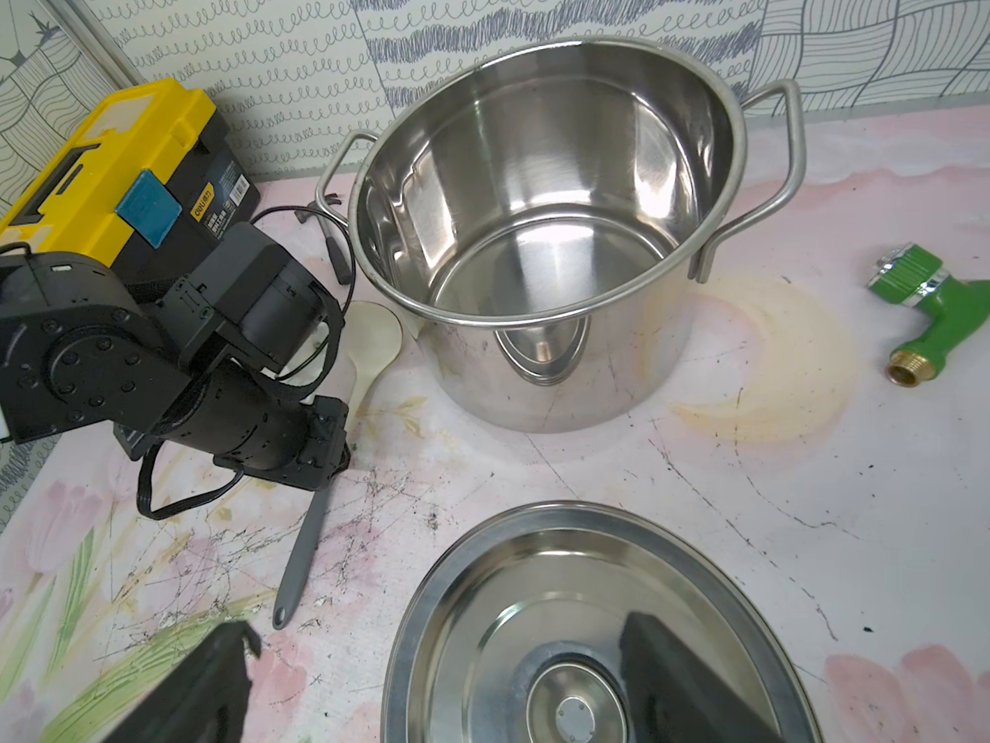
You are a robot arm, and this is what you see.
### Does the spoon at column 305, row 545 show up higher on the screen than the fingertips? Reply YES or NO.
YES

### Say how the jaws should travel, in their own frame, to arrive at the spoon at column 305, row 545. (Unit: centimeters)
Left 11.3 centimeters; down 22.1 centimeters; forward 24.4 centimeters

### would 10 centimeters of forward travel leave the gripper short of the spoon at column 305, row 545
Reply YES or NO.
YES

